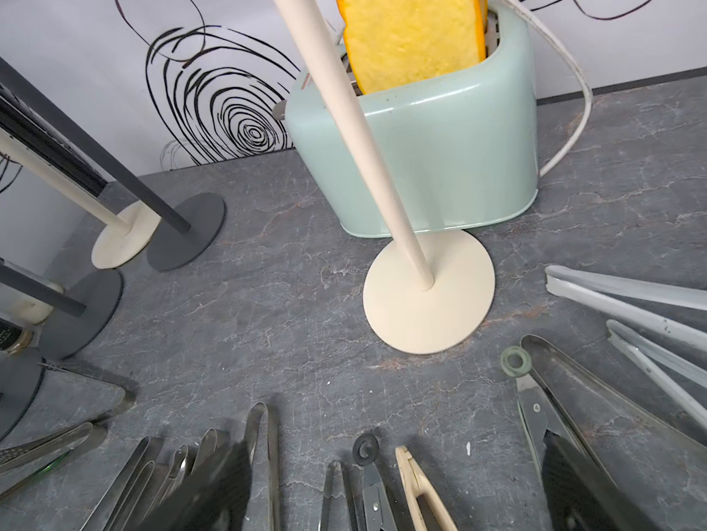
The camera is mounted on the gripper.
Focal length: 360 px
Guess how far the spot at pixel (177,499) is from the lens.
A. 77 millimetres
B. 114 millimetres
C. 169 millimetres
A
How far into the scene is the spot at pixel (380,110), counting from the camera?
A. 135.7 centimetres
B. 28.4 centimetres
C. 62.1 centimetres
B
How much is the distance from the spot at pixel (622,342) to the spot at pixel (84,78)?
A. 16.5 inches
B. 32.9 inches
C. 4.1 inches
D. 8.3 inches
B
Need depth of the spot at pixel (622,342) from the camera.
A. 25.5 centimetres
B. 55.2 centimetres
A
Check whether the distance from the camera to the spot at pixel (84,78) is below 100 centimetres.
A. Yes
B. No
A
